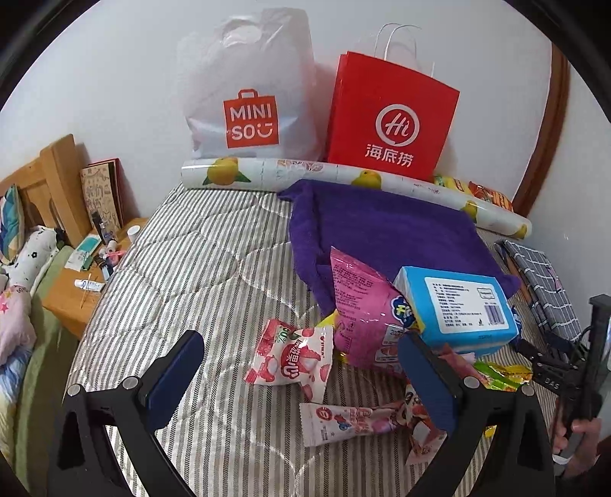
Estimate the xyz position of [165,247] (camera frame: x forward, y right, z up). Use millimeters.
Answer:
(280, -185, 25)

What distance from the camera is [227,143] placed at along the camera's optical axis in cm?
34.6

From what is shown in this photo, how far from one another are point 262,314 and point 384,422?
0.510ft

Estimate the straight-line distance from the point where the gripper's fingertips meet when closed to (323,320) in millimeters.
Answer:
95

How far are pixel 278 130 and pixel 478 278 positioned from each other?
1.182 ft

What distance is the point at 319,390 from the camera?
6.52 inches

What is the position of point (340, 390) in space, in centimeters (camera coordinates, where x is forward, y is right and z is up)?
(18.6, 3.5, -11.1)

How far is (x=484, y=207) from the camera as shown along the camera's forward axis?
394 millimetres

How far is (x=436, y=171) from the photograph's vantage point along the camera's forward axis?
512 millimetres

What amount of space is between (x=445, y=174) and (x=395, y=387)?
0.573m

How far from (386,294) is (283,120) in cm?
31.0

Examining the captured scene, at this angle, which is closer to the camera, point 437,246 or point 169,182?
point 437,246

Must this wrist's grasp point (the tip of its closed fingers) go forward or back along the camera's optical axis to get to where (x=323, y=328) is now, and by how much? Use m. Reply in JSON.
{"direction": "forward", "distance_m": 0.068}

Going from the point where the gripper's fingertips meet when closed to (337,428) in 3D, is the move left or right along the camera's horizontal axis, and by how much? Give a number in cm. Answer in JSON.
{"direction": "right", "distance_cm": 2.6}

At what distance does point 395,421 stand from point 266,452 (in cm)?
10.6

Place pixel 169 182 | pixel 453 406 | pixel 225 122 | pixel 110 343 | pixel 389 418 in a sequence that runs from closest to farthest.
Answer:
pixel 453 406
pixel 389 418
pixel 110 343
pixel 225 122
pixel 169 182

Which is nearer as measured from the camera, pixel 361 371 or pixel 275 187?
pixel 361 371

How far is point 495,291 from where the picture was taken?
0.210 meters

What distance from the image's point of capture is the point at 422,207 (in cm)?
39.0

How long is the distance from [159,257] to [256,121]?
25.7 centimetres

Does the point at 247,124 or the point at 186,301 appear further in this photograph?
the point at 247,124

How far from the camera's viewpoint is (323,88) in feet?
1.256

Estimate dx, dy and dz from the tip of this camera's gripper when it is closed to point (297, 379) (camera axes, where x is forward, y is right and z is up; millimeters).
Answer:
(40, -3, -56)

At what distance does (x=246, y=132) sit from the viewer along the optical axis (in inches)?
13.23

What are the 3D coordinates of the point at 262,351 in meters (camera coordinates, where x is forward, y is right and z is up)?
(0.196, -0.035, -0.076)

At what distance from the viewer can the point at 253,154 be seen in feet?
1.181

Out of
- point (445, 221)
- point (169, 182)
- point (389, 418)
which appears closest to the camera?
point (389, 418)
